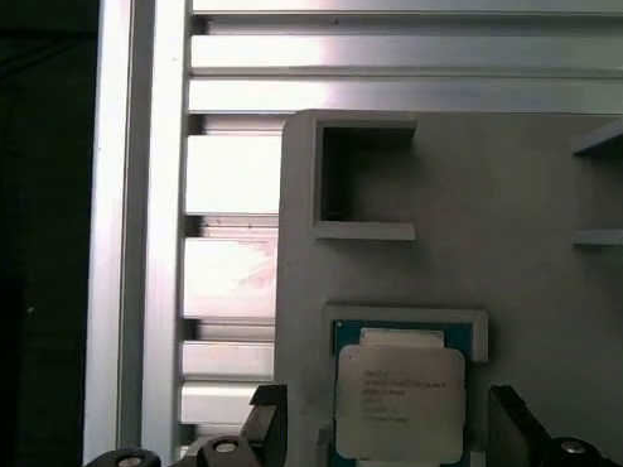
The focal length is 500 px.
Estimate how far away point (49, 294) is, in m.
1.033
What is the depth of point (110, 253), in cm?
19.4
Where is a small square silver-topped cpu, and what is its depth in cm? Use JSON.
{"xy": [400, 412], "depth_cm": 16.6}
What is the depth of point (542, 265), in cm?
18.3
